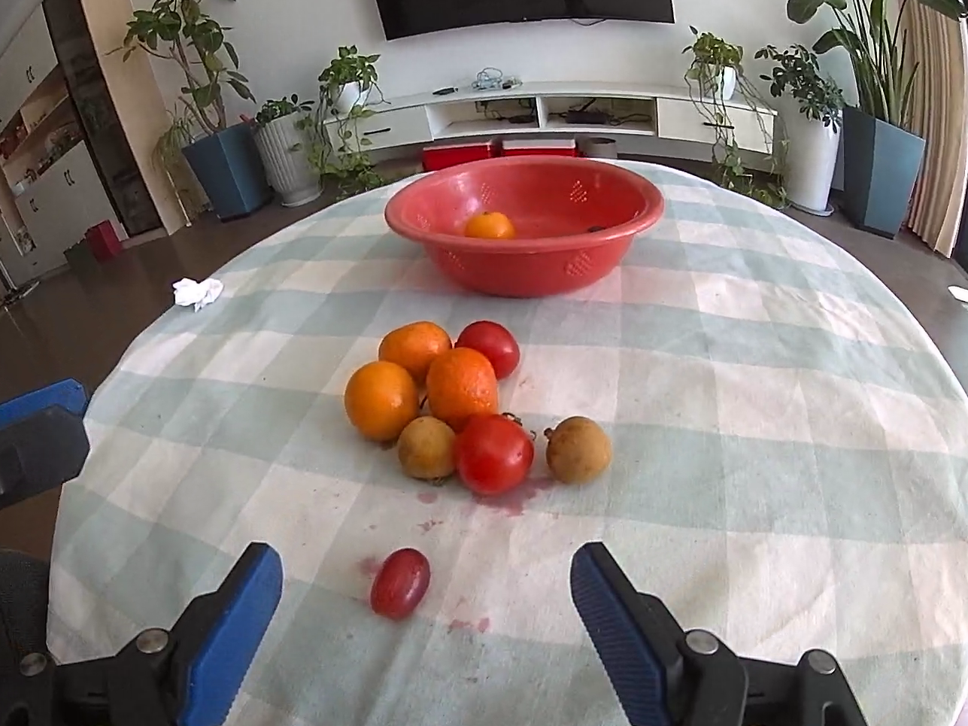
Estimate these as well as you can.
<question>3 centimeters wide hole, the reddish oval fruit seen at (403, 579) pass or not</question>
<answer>Yes</answer>
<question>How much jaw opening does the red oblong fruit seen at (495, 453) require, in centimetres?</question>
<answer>3.2 centimeters</answer>
